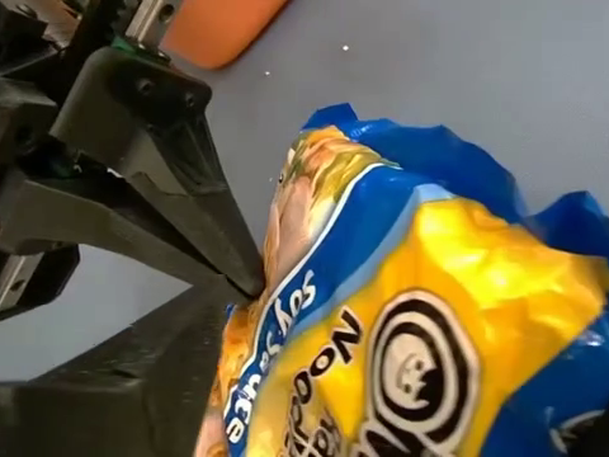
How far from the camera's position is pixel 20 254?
139 mm

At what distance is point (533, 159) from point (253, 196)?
0.115 m

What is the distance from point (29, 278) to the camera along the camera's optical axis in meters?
0.159

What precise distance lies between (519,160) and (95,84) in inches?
4.99

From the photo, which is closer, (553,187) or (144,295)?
(553,187)

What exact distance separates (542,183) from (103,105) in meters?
0.129

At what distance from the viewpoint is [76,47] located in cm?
13.0

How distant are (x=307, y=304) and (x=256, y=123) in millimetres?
138

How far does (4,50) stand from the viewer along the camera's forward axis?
117mm

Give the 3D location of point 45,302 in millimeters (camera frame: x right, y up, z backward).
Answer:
(-109, -31, -171)

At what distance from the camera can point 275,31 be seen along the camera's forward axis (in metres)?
0.239

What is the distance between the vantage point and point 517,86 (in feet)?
0.438

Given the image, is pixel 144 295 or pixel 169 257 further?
pixel 144 295

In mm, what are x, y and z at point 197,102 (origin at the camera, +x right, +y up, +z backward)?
(-36, 43, -139)

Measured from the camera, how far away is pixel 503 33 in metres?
0.144

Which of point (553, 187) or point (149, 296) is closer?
point (553, 187)

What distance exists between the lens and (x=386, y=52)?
0.175 meters
